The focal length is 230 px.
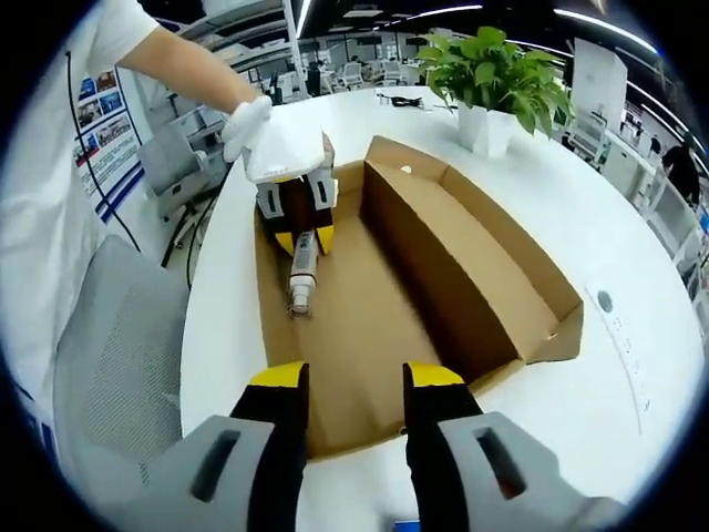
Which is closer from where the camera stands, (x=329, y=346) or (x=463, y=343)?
(x=463, y=343)

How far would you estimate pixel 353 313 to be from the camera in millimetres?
249

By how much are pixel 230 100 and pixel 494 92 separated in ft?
1.574

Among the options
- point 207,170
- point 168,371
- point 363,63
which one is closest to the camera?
point 168,371

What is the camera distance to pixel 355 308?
9.93 inches

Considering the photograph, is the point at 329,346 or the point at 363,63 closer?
the point at 329,346

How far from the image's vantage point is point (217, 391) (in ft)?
0.659

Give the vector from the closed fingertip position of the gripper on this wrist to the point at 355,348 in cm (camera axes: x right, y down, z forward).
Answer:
(-1.2, 3.2, 9.6)

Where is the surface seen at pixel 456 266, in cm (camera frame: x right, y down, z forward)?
(8.3, 0.4, 17.9)

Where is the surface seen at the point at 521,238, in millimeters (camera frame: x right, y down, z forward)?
(213, -29, 246)

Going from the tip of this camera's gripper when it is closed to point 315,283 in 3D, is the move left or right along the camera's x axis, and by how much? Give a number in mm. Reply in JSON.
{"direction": "left", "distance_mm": 57}

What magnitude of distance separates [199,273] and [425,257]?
0.342m

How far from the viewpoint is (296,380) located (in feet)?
0.286

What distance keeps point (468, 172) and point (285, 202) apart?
1.228 feet

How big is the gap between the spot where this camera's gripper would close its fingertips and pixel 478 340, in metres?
0.095

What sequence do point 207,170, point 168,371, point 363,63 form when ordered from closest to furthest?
point 168,371 < point 207,170 < point 363,63

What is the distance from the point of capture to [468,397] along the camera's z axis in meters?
0.069

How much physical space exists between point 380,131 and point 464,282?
0.597 metres

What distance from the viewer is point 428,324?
0.229 m

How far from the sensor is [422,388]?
0.080 meters

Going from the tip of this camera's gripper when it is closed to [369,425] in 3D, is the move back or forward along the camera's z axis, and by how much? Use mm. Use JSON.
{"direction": "forward", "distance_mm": 43}

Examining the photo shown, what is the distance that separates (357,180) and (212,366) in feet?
1.012

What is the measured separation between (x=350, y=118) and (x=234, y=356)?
83.7cm

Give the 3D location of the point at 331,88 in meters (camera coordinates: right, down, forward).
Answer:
(-0.534, -3.846, 4.119)

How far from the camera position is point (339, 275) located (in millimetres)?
284

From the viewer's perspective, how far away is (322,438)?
165 millimetres

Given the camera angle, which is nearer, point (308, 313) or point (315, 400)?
point (315, 400)
